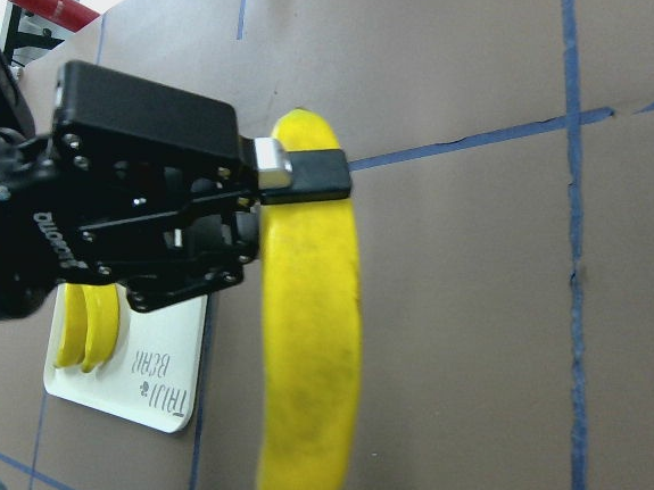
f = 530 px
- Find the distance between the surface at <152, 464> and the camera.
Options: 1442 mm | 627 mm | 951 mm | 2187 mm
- 627 mm
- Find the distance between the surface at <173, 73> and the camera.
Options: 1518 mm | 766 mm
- 766 mm
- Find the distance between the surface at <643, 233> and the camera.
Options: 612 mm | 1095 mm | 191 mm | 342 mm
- 342 mm
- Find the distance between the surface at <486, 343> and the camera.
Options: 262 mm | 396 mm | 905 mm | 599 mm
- 396 mm
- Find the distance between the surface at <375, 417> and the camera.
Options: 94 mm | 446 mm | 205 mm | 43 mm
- 446 mm
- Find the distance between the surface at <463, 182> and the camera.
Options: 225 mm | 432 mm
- 432 mm
